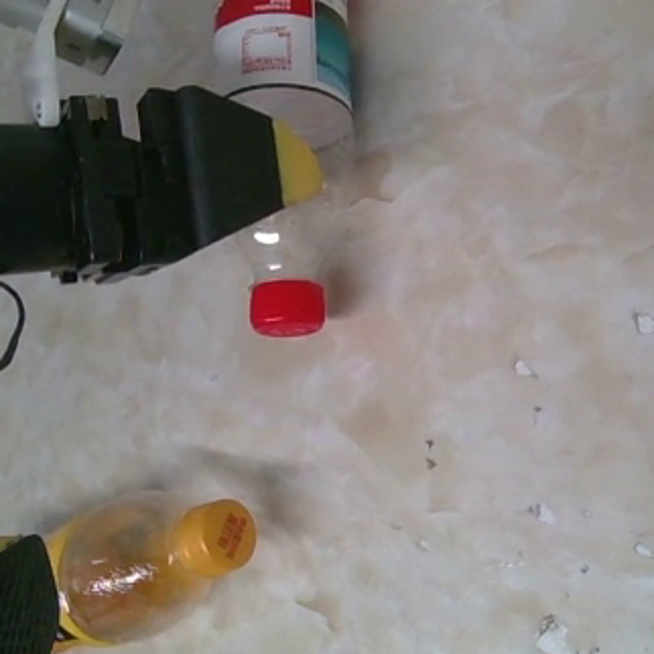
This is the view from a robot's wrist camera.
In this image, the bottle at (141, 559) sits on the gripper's left.
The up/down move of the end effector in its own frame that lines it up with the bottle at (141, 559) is 187 millimetres down.
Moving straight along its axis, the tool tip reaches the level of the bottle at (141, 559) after 187 millimetres.
